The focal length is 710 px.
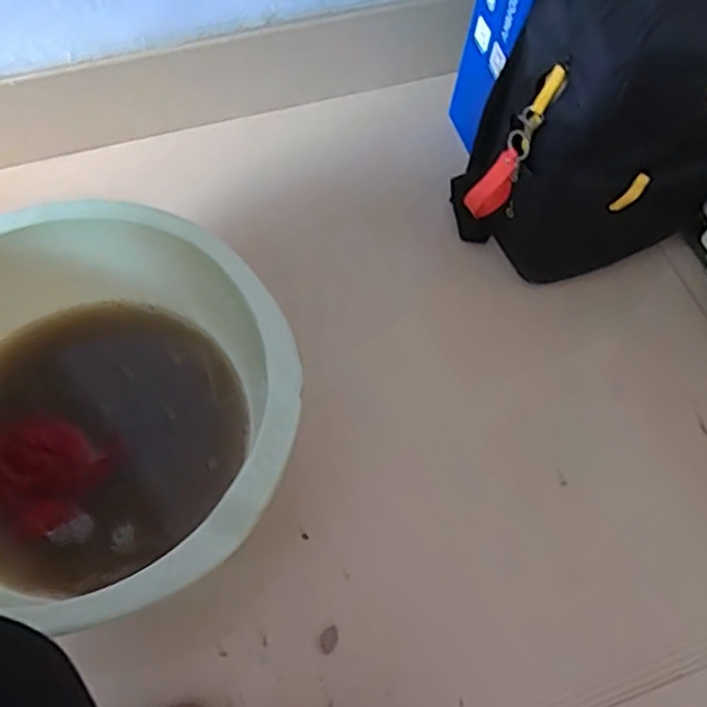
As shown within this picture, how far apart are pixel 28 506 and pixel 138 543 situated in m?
0.104

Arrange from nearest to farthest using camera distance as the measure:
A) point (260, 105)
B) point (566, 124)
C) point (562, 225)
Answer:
point (566, 124), point (562, 225), point (260, 105)

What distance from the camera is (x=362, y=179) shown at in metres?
0.994

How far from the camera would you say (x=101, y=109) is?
831mm

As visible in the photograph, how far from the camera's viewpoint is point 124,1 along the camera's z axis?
0.736 m

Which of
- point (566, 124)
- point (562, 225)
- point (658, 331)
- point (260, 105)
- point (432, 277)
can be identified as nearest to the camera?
point (566, 124)

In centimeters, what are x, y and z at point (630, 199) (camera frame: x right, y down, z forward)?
(27.5, -15.3, 69.9)

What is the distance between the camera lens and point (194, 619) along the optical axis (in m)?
0.656

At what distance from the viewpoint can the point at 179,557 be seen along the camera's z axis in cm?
53.0

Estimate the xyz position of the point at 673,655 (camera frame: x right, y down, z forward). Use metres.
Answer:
(0.290, 0.273, 0.674)

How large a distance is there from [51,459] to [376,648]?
34.3 centimetres

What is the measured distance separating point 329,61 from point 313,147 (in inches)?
4.65

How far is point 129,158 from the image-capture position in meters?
0.898

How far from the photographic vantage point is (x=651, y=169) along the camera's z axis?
0.676m

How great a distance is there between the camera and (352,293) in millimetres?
1063

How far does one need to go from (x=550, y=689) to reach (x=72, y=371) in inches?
20.74

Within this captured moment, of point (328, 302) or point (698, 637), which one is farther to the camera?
point (328, 302)

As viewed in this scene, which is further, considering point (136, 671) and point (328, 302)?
point (328, 302)

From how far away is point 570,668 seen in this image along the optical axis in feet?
2.201

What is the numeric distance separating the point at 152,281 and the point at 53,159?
27.8 centimetres

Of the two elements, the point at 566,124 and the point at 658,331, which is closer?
the point at 566,124

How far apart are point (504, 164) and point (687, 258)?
294 mm

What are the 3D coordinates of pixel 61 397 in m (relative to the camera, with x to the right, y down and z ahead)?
(-0.276, 0.041, 0.669)
